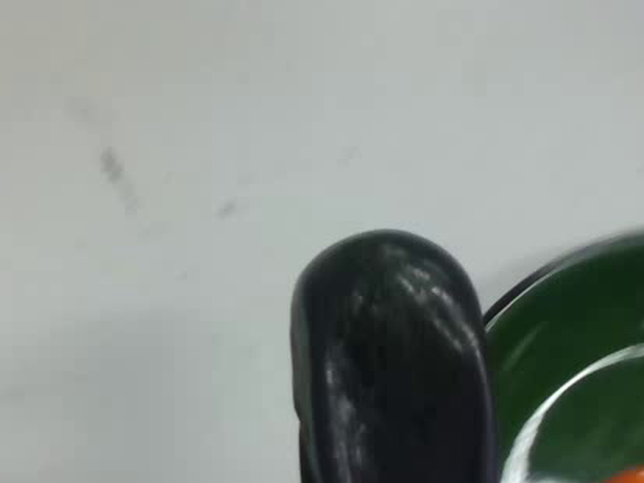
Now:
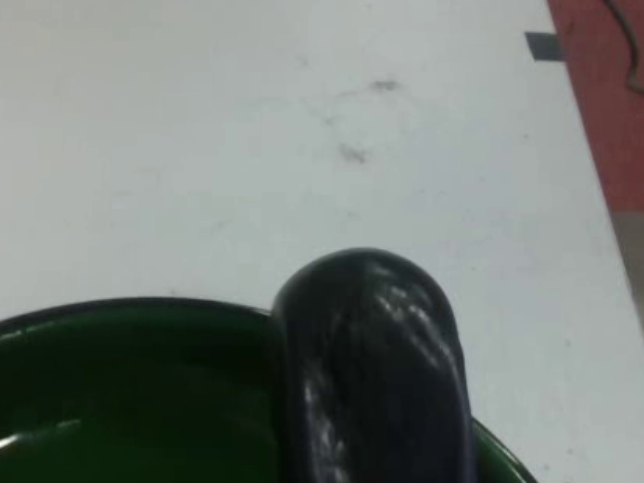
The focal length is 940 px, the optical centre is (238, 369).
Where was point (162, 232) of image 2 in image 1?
[606, 203]
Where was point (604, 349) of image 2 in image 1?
out of view
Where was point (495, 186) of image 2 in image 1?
out of view
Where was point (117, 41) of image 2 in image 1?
[512, 64]
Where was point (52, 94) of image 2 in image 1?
[481, 113]
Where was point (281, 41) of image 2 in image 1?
[635, 43]
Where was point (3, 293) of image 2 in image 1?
[511, 264]
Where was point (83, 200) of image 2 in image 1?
[537, 188]
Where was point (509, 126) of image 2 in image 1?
out of view
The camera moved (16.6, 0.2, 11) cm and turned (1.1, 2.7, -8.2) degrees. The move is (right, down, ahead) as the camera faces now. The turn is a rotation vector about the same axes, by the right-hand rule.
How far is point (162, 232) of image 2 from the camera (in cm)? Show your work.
Same point in image 1: (606, 203)
Lens distortion: small
With the camera's turn undone = (606, 203) rotated by (-1.1, -2.7, 8.2) degrees = (573, 274)
Shift in x = 573 - 162 = 411 px
Pixels from centre = 573 - 238 = 335 px
Depth = (focal length · move right - pixels from centre · move ahead) / shift = (940 · 16.6 - 335 · 11) / 411 = (15604 - 3685) / 411 = 11919 / 411 = 29.0 cm
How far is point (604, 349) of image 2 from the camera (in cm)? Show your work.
Same point in image 1: out of view, so can't triangulate
Estimated depth ≈ 28.9 cm
